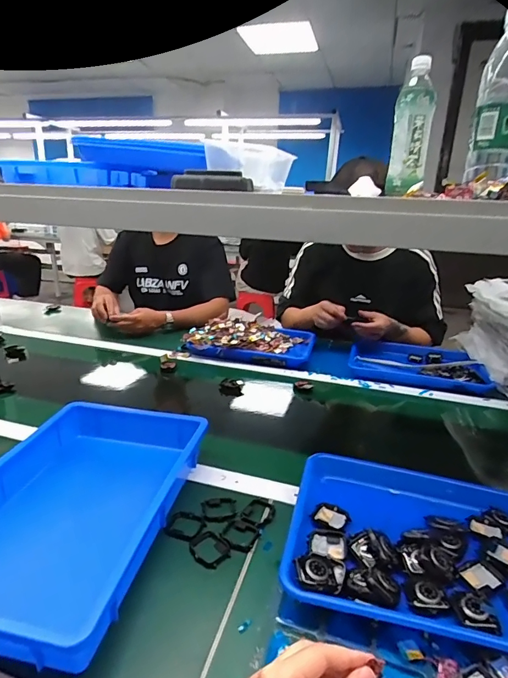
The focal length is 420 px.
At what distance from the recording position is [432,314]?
1.068 meters

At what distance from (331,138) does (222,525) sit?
8.366 ft

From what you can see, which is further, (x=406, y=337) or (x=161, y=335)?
(x=161, y=335)

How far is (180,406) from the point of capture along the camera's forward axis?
5.187 feet

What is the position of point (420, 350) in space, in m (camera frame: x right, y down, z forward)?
(0.384, 0.027, 0.966)

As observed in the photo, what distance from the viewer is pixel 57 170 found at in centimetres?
74.6

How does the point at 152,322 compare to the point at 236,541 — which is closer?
the point at 236,541

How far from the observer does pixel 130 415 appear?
680 millimetres

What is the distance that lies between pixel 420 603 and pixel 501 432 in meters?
0.508

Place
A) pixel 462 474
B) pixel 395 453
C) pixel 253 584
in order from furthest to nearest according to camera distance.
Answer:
pixel 395 453 > pixel 462 474 > pixel 253 584

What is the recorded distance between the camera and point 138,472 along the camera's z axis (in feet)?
2.365

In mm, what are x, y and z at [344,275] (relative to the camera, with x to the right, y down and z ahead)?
(247, -172, 1137)

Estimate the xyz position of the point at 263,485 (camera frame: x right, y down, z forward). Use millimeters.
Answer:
(14, 214, 612)

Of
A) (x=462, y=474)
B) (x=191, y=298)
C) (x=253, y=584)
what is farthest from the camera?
(x=191, y=298)

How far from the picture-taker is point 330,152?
2592 mm

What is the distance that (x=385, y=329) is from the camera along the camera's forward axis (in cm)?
100.3

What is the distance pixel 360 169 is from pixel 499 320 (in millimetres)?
463

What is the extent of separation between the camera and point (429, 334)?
3.492 feet

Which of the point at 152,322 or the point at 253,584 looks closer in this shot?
the point at 253,584

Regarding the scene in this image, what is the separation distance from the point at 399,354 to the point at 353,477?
0.484 m

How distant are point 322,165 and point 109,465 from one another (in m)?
2.450

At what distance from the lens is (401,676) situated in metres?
0.376

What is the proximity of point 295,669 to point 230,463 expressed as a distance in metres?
0.419
